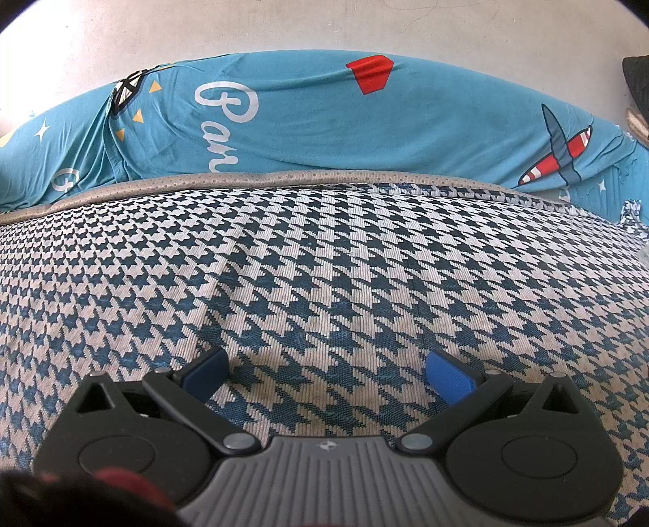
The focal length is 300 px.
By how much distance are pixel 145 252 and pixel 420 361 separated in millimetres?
218

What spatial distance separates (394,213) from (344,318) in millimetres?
138

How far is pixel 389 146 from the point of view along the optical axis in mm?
326

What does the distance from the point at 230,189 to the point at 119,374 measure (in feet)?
0.798

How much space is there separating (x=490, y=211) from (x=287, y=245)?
22.0 centimetres

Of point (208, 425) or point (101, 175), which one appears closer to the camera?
point (208, 425)

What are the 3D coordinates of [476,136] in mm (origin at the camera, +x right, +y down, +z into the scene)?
(189, -183, 321)

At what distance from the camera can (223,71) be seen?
0.949 ft

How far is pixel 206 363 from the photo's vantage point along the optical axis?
105 millimetres

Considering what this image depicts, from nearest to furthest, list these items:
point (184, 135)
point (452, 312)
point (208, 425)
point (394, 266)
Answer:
1. point (208, 425)
2. point (452, 312)
3. point (394, 266)
4. point (184, 135)

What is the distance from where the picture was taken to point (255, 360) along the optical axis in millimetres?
145

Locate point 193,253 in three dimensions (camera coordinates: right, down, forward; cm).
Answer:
(-10.2, -2.0, 21.3)

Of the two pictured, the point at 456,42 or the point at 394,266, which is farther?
the point at 456,42

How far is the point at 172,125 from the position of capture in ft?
1.001

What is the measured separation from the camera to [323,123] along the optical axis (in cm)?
31.4

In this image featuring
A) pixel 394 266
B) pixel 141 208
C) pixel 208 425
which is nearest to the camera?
pixel 208 425

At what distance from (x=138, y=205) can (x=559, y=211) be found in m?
0.524

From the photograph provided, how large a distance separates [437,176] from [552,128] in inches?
8.74

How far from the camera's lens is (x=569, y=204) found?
1.128ft

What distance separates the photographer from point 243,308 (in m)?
0.172

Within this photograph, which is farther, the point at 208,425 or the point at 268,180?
the point at 268,180

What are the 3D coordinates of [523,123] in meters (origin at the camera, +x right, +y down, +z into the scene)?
(0.269, -0.215, 0.313)

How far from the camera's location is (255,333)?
15.9 cm
